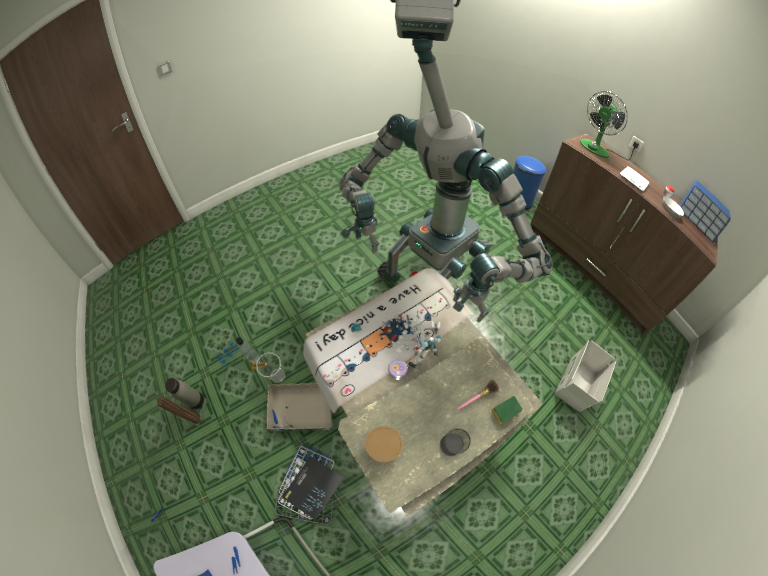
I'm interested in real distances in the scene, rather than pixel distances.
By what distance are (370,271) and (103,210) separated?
212.9 cm

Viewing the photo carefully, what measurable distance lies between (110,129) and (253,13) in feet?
4.102

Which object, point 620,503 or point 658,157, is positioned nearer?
point 620,503

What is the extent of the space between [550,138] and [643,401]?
6.327 ft

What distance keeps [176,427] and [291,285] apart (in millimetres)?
1061

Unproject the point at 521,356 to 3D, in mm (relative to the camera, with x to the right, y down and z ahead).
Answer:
(731, 364, 1468)

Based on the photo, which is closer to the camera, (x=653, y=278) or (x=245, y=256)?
(x=653, y=278)

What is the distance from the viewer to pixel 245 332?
155.0 centimetres

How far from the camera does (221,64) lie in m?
1.475

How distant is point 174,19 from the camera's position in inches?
40.38

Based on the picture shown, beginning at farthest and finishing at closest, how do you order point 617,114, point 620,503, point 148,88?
point 148,88, point 617,114, point 620,503

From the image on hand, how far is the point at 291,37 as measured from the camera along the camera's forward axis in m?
1.615

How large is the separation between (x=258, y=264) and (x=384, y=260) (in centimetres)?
81.5

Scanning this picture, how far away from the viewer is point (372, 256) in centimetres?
187.3

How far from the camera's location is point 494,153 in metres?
2.396

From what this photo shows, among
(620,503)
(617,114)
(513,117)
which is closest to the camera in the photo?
(620,503)

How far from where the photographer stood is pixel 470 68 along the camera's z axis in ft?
6.702

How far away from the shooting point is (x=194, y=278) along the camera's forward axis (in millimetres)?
1775

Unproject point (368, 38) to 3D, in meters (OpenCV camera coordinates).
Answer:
(-0.130, -2.098, 1.938)

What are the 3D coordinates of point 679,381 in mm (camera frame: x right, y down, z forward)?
(1962, 621, 1252)

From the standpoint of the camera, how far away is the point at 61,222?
1305mm

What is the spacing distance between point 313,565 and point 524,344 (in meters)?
1.513

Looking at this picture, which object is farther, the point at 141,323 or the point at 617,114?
the point at 141,323
